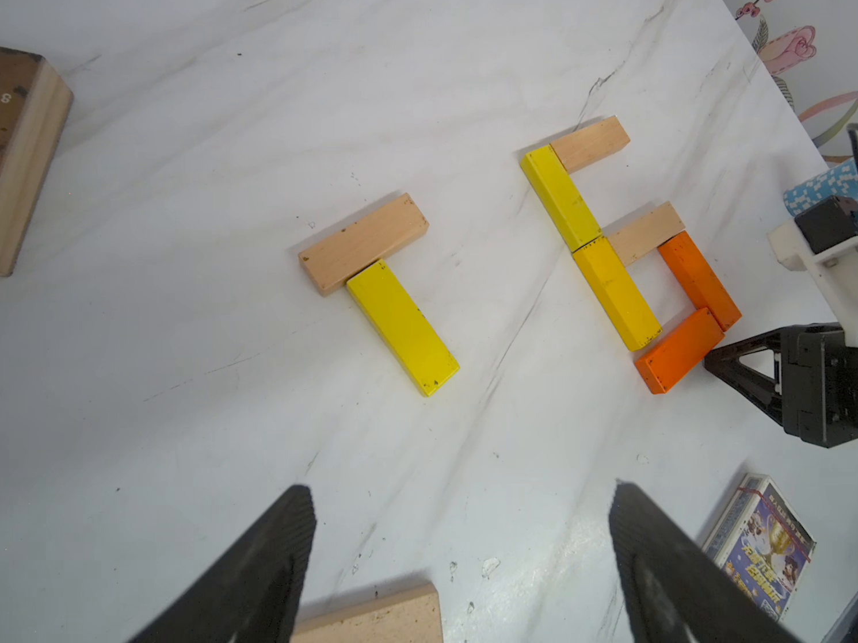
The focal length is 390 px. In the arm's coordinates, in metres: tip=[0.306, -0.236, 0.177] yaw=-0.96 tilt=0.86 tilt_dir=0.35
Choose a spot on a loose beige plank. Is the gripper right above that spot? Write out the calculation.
Loose beige plank: pixel (373, 615)
Spot straight below the gripper: (388, 467)
Error right in the image ≈ -0.005 m
Error up in the image ≈ -0.068 m
Image right, in the arm's axes = (cos(yaw), sin(yaw)) = (cos(-0.96), sin(-0.96)) = (0.574, -0.819)
Image up, in the arm's axes = (-sin(yaw), cos(yaw)) = (0.819, 0.574)
Move = error right * image right + error up * image up = -0.005 * (0.574, -0.819) + (-0.068) * (0.819, 0.574) = (-0.059, -0.035) m
Goal = tip + move = (0.306, -0.236) + (-0.059, -0.035) = (0.247, -0.271) m
Distance to move = sqrt((-0.059)^2 + (-0.035)^2) = 0.069 m
Lined up (within 0.02 m)? 0.069 >= 0.02, so no
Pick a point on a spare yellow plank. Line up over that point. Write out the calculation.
Spare yellow plank: pixel (401, 325)
Spot straight below the gripper: (388, 467)
Error right in the image ≈ 0.002 m
Error up in the image ≈ 0.083 m
Image right, in the arm's axes = (cos(yaw), sin(yaw)) = (cos(-0.96), sin(-0.96)) = (0.574, -0.819)
Image up, in the arm's axes = (-sin(yaw), cos(yaw)) = (0.819, 0.574)
Move = error right * image right + error up * image up = 0.002 * (0.574, -0.819) + 0.083 * (0.819, 0.574) = (0.069, 0.046) m
Goal = tip + move = (0.306, -0.236) + (0.069, 0.046) = (0.375, -0.190) m
Distance to move = sqrt(0.069^2 + 0.046^2) = 0.083 m
Lined up already (within 0.02 m)? 0.083 >= 0.02, so no
